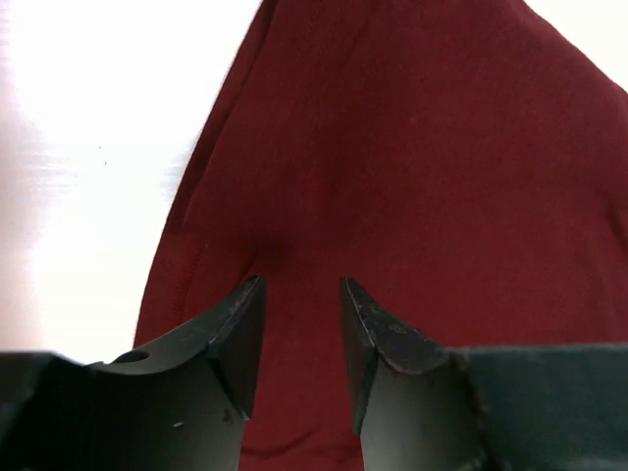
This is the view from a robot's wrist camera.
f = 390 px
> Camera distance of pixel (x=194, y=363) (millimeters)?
~68 mm
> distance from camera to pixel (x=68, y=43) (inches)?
~5.2 in
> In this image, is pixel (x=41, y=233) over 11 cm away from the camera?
yes
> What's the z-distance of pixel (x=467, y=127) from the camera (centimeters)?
~16.5 cm
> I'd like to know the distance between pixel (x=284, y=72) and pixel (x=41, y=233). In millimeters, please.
~119 mm
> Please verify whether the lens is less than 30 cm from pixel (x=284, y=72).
yes
